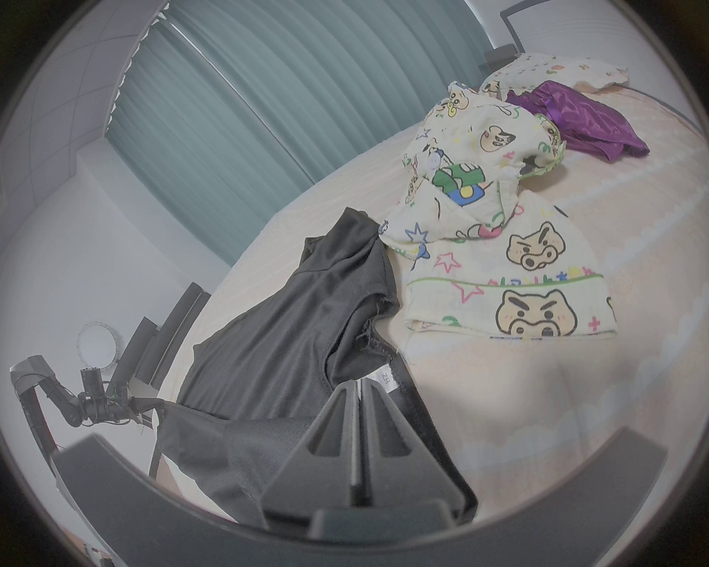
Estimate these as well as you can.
### what depth is the point at (378, 239) at
In inches, please.
Roughly 8.2 inches

### Tell me the distance from the viewpoint to the point at (335, 311). In inches, please.
Roughly 7.9 inches

### Depth to the point at (511, 268), please. In inches, please.
Roughly 4.7 inches

### Which of the point at (428, 175) and the point at (272, 338) is at the front, depth-wise?
The point at (428, 175)

